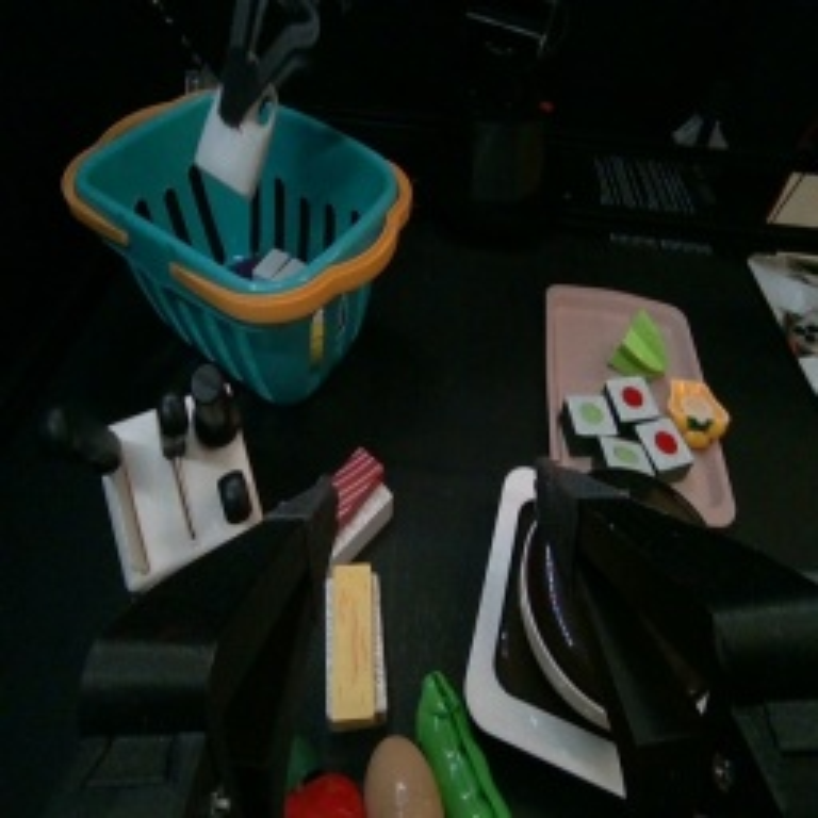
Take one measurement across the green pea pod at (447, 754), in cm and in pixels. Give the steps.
Actual size ≈ 2.4 cm
Opposite edges: (430, 762), (474, 743)
Apparent size = √((474 − 430)² + (762 − 743)²) = 48 px
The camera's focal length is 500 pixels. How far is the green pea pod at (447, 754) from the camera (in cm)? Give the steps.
Depth = focal length × actual size ÷ apparent size = 500 × 2.4 ÷ 48 = 25.0 cm
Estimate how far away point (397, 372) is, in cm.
43.2
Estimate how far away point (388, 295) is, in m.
0.48
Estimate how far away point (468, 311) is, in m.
0.48
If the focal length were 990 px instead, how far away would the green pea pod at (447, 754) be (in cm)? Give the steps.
Depth = focal length × actual size ÷ apparent size = 990 × 2.4 ÷ 48 = 49.5 cm
